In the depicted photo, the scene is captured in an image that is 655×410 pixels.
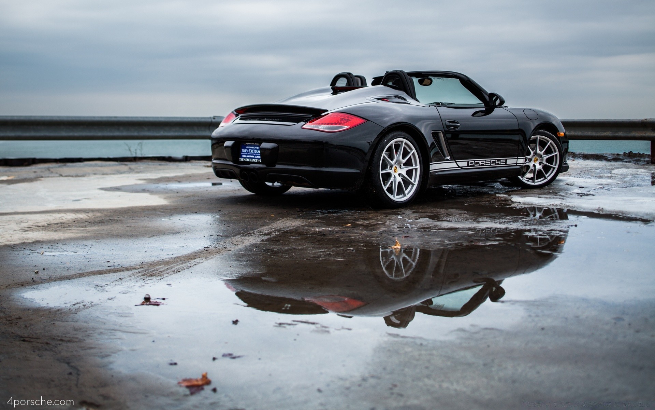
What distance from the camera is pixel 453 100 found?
6879mm

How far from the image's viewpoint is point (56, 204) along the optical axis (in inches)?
257

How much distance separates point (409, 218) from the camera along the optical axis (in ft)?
17.9

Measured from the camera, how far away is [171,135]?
1236 centimetres

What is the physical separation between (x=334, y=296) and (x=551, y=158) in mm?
5669

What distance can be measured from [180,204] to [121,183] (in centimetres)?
235

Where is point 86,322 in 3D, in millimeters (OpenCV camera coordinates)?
(-1031, 501, 2742)

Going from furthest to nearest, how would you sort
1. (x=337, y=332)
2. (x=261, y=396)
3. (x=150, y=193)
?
1. (x=150, y=193)
2. (x=337, y=332)
3. (x=261, y=396)

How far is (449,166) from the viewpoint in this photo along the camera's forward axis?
258 inches

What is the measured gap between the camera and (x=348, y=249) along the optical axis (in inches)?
163

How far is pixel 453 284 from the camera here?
3.22m

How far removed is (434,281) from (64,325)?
1768 millimetres

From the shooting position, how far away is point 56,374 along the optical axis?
2201mm

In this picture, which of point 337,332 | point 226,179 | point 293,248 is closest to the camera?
point 337,332

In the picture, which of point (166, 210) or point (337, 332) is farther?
point (166, 210)

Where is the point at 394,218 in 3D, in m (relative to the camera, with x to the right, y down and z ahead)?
(0.57, 0.12, 5.48)

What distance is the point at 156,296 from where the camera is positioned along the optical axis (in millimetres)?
3121

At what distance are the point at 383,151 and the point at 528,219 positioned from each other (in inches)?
57.6

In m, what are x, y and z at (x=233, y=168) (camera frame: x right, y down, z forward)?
(-0.93, -0.36, 6.35)

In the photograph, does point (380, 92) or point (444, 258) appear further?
point (380, 92)

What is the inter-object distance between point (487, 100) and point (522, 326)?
4.92 meters

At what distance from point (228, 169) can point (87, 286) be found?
3208mm

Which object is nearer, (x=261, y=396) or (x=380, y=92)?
(x=261, y=396)
